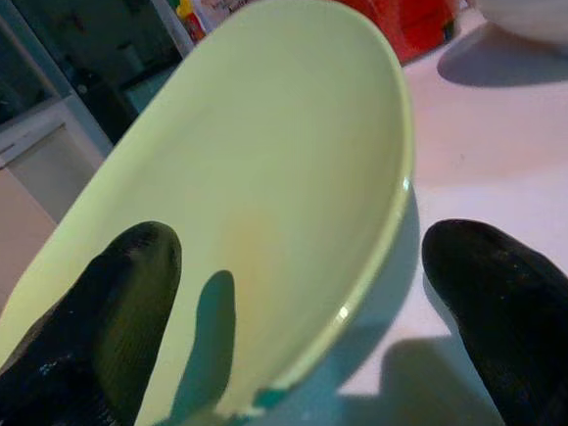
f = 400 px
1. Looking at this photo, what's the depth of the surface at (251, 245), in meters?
0.134
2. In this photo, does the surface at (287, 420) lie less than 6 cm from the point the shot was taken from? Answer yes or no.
no
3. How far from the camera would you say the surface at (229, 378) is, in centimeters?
11.1
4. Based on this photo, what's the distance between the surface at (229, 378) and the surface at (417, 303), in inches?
2.4
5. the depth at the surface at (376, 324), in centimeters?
12.2
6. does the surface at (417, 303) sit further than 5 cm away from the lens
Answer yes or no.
yes
